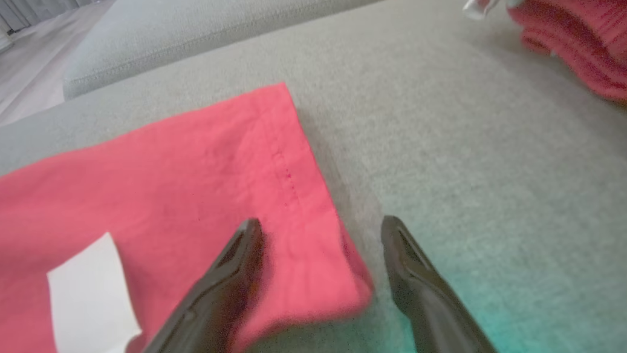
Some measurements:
point [528, 154] camera range:
0.119 m
point [565, 59] range from camera:
0.147 m
farther from camera (point [288, 250] vs point [427, 151]):
point [427, 151]
point [362, 95] distance to camera:
0.167 m
point [338, 163] to point [288, 250] straight line:
0.051 m
camera range to point [338, 163]:
0.133 m
camera-to-point [203, 116] distance:
0.144 m
